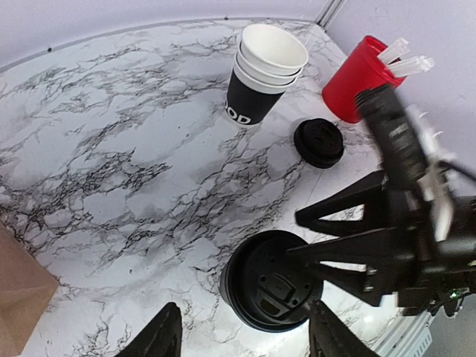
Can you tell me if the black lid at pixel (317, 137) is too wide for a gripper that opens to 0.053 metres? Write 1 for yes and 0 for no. 1
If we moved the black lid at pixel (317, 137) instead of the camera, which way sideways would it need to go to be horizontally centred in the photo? left
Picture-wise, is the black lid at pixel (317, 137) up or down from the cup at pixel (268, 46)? down
